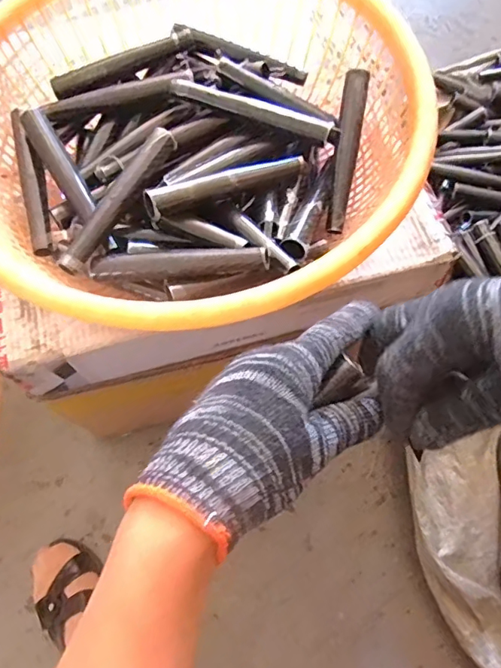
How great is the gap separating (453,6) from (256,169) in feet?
2.949

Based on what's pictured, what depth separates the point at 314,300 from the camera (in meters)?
0.506

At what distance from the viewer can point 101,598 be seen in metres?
0.202

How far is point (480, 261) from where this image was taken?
72.3 centimetres

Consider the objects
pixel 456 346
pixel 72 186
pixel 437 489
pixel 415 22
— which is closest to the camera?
pixel 456 346

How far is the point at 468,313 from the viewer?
0.233 meters

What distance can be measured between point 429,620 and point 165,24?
29.84 inches

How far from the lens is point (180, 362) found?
540mm

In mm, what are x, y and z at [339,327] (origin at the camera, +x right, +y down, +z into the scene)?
(48, -3, 273)

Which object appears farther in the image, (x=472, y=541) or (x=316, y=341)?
(x=472, y=541)

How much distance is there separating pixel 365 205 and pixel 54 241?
0.948 ft

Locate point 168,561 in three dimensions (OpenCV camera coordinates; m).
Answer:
(-0.032, 0.088, 0.198)

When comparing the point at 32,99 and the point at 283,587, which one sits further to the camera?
the point at 283,587

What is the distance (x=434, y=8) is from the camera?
3.432 feet

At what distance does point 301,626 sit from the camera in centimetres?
64.1

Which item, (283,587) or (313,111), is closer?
(313,111)

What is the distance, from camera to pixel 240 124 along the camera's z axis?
0.496 meters

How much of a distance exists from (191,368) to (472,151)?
60.6cm

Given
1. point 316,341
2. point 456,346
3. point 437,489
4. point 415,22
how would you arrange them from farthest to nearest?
1. point 415,22
2. point 437,489
3. point 316,341
4. point 456,346

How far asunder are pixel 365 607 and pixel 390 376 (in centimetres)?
51.5

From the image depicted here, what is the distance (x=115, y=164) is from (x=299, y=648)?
1.965 feet

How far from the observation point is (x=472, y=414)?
24.4 cm

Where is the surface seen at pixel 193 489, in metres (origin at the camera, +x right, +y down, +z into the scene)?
(-0.023, 0.064, 0.209)
